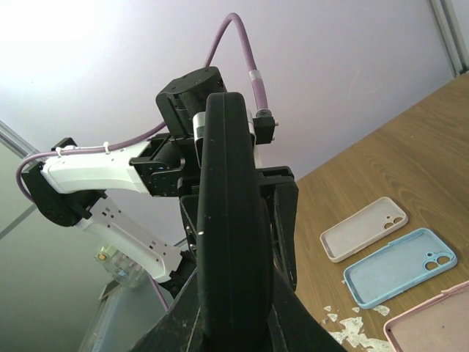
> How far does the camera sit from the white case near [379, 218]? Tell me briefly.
Somewhere near 51.7 cm.
